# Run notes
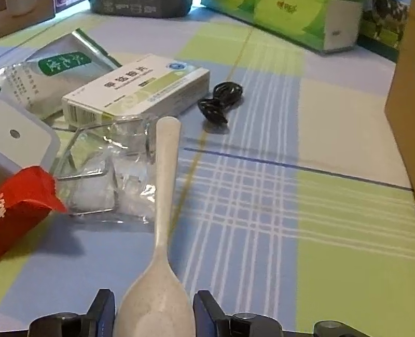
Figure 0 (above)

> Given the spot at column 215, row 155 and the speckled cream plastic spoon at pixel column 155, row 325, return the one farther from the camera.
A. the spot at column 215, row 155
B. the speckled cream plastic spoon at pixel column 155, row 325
A. the spot at column 215, row 155
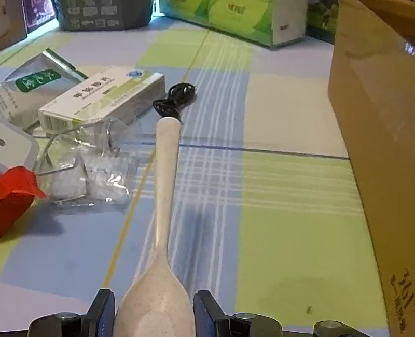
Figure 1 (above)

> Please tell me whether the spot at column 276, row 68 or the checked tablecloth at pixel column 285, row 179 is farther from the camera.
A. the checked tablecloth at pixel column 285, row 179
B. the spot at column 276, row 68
B. the spot at column 276, row 68
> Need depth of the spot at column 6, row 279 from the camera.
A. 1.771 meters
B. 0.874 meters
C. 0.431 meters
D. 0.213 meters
D. 0.213 meters
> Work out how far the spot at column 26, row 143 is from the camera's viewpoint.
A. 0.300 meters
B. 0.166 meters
A. 0.300 meters
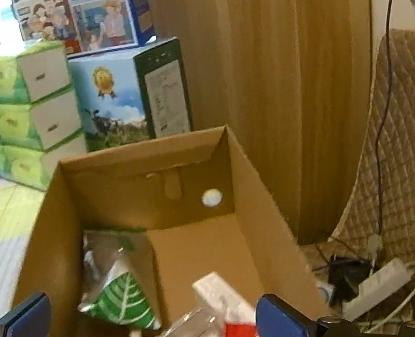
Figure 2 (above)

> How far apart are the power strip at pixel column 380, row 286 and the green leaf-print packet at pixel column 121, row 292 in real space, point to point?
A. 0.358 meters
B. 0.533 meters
B. 0.533 meters
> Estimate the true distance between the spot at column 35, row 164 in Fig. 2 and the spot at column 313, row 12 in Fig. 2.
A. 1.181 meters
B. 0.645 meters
B. 0.645 meters
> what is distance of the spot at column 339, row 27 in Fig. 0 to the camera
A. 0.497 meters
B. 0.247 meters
A. 0.497 meters
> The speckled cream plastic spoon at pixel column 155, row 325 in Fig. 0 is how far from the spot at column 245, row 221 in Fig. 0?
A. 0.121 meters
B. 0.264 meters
A. 0.121 meters
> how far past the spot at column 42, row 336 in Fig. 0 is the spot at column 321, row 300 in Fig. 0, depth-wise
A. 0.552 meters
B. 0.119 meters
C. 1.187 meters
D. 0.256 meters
B. 0.119 meters
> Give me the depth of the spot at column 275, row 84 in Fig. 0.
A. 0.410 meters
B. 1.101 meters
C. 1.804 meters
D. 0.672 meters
A. 0.410 meters
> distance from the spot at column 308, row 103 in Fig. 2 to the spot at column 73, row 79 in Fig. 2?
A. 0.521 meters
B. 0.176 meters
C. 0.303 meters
A. 0.521 meters
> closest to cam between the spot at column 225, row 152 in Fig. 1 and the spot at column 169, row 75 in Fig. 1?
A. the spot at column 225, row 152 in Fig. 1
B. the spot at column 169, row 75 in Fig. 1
A. the spot at column 225, row 152 in Fig. 1
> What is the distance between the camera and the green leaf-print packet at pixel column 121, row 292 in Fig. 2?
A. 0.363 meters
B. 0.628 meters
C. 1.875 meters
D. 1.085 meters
A. 0.363 meters
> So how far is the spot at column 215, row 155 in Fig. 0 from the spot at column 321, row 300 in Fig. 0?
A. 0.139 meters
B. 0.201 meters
A. 0.139 meters
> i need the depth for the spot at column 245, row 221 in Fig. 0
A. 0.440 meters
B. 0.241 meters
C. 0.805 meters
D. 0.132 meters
B. 0.241 meters
